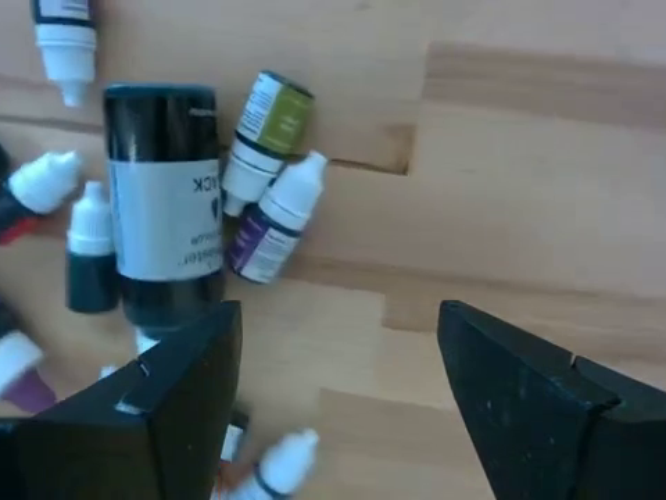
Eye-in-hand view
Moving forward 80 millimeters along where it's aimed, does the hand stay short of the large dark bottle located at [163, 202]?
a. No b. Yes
a
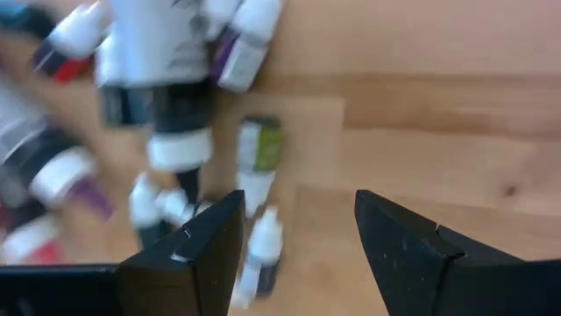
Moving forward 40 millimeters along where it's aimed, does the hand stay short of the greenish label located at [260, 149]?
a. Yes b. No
b
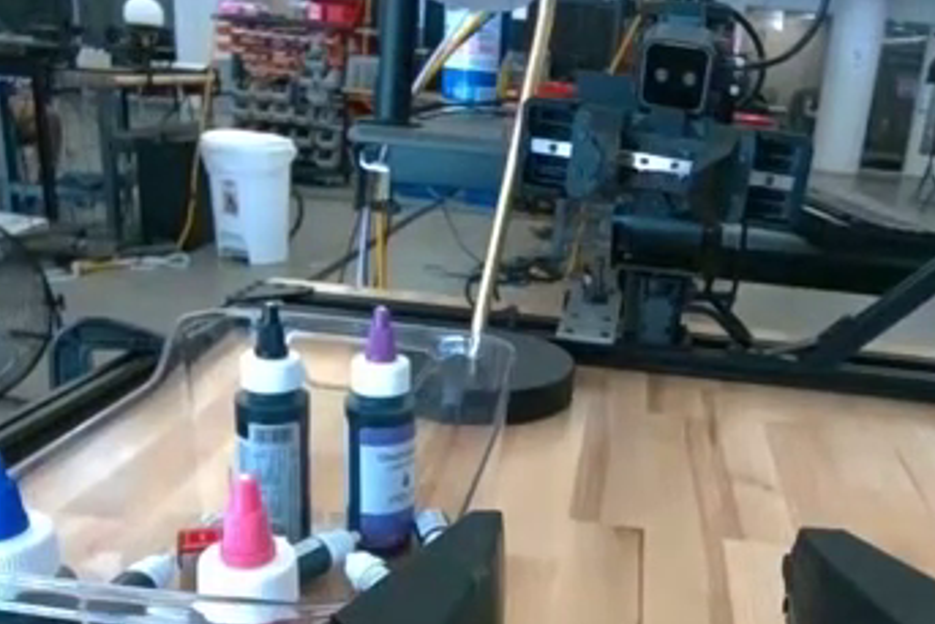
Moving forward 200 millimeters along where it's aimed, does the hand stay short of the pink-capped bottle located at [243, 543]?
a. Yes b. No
b
